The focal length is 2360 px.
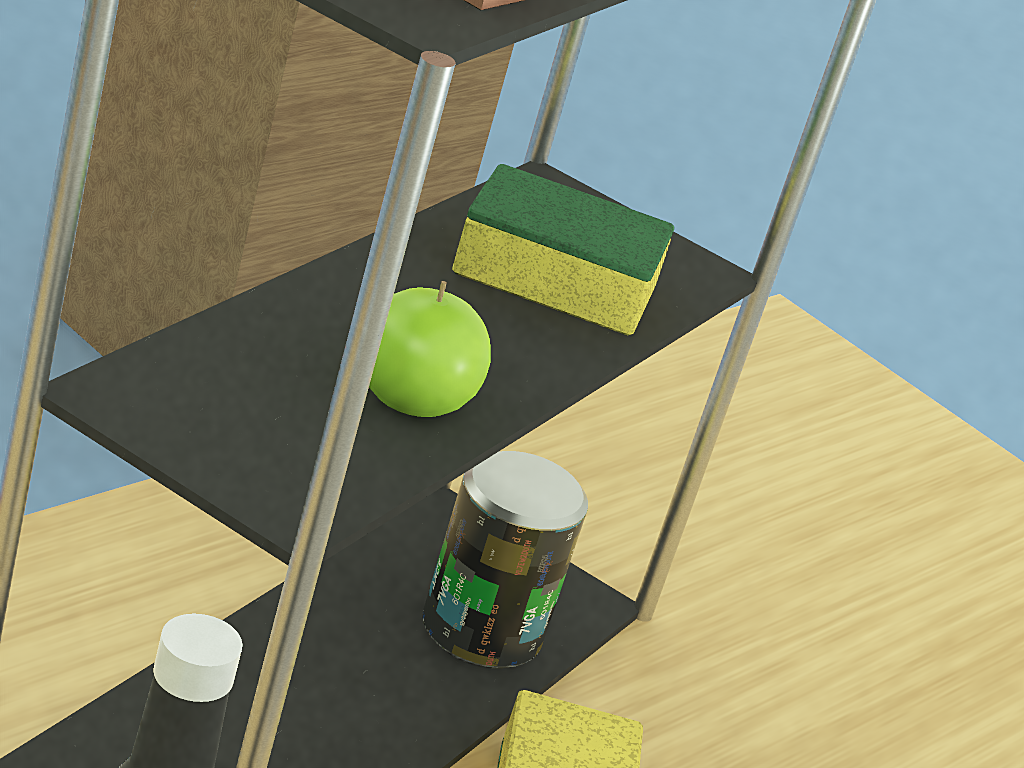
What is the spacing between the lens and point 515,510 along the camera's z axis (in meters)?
1.328

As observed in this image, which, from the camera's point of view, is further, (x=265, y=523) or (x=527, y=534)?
(x=527, y=534)

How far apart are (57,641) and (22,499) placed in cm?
23.6

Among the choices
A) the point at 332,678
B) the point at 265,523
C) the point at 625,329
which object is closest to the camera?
the point at 265,523

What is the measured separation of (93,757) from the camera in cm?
123.3

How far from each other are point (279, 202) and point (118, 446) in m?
1.425

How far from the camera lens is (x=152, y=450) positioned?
1054 mm

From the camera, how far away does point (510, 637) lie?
1368 mm

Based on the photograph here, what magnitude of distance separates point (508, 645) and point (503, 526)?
8.4cm

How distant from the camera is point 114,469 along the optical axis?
2509 mm

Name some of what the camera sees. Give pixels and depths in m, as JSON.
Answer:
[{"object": "can", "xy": [504, 559], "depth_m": 1.337}]

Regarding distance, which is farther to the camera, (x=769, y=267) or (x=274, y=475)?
(x=769, y=267)

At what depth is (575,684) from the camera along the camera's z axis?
4.597ft

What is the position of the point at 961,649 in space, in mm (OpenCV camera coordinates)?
(293, 173, 1537)

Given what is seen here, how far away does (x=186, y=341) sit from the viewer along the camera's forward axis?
3.734ft

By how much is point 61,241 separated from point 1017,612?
2.661 ft

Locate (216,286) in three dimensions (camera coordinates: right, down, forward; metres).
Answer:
(-0.314, -0.104, 2.506)

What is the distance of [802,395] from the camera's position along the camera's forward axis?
176.8cm
